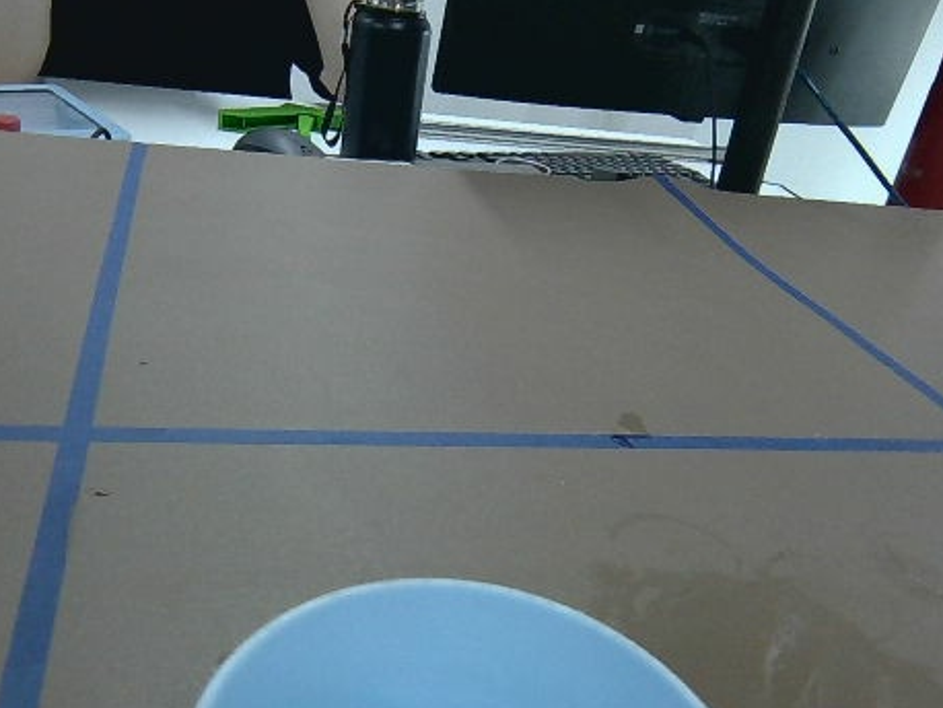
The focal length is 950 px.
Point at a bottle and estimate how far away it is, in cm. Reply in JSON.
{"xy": [390, 29], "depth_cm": 81.0}
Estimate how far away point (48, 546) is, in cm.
28.6
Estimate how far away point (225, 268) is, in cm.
49.3
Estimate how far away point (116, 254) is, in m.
0.49
